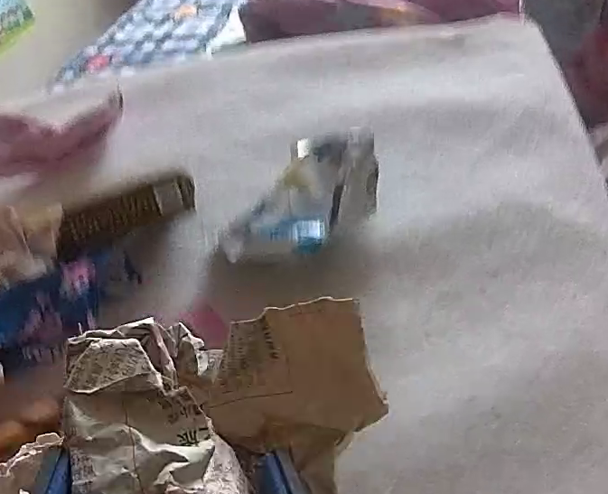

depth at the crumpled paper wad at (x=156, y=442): 10.5cm.
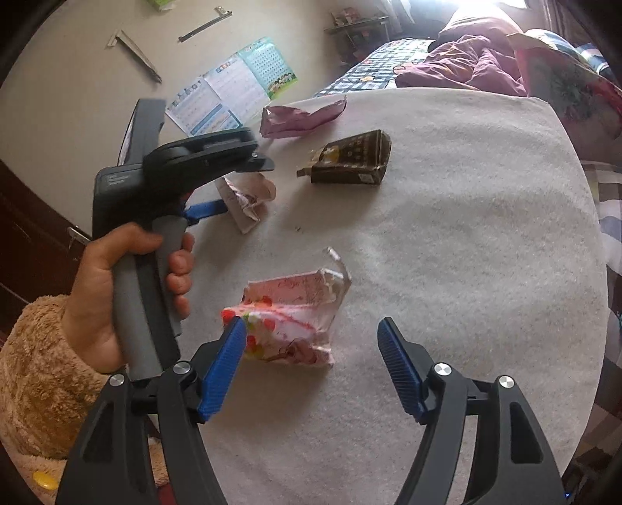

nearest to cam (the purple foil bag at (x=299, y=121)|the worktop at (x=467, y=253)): The worktop.
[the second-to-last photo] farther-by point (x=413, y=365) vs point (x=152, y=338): 9.3cm.
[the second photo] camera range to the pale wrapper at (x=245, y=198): 24.3cm.
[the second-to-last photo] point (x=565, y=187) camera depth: 26.6cm.
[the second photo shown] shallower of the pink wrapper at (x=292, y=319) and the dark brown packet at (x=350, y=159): The pink wrapper.
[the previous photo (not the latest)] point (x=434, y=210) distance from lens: 27.0cm.
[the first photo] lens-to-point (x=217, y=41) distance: 121.3cm.
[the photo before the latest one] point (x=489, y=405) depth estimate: 19.9cm.
